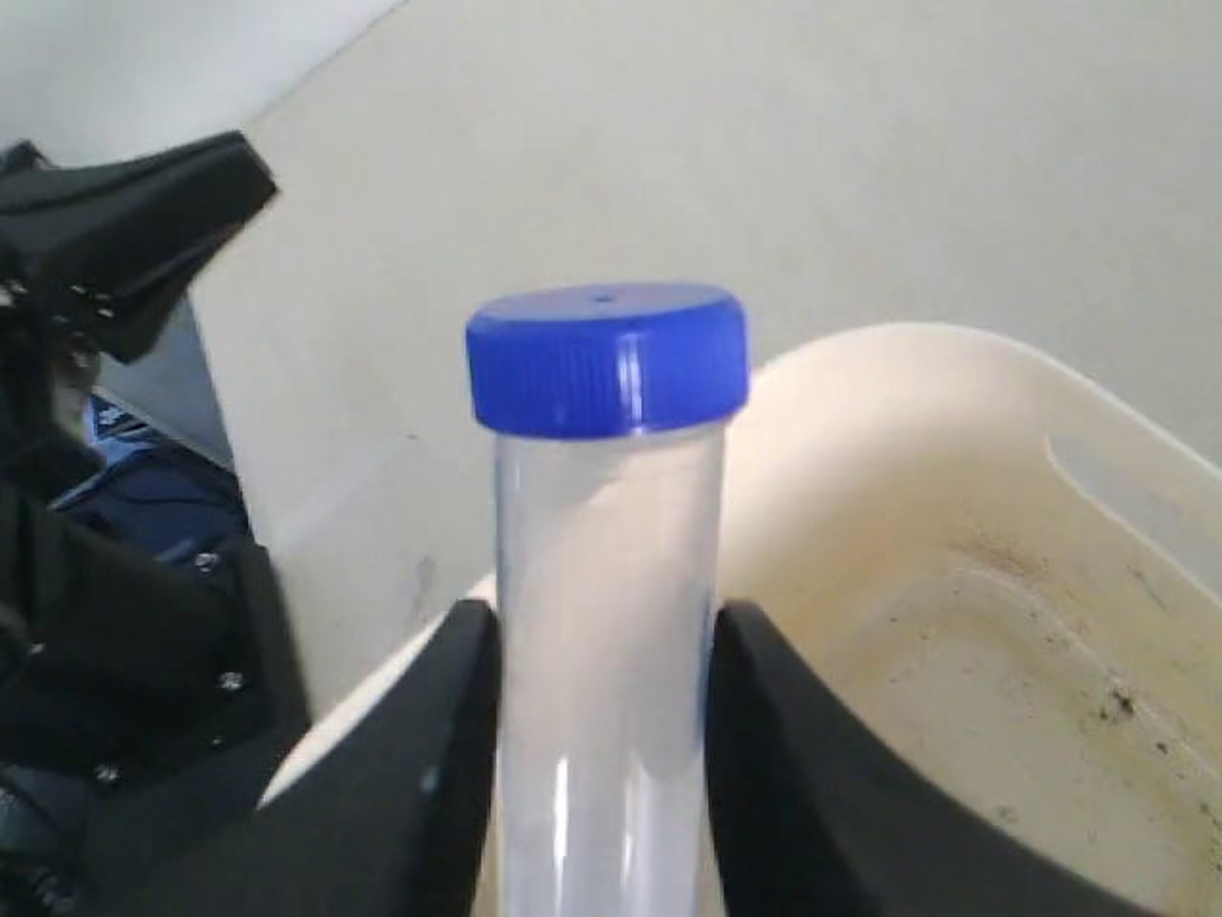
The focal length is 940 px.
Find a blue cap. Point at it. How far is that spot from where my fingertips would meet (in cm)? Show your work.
Where the fingertips would meet: pixel (604, 669), depth: about 12.0 cm
Blue cap: pixel (631, 358), depth: about 9.0 cm
Ahead = object depth - fingertip depth = 9.0 - 12.0 = -3.0 cm
Right of the fingertips: about 0.3 cm
Down from the fingertips: about -3.8 cm
Straight-line distance = sqrt(ahead^2 + right^2 + down^2) = sqrt((-3.0)^2 + 0.3^2 + (-3.8)^2) = 4.9 cm
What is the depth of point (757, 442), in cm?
24.8
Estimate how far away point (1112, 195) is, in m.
0.390
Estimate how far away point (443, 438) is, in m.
0.474
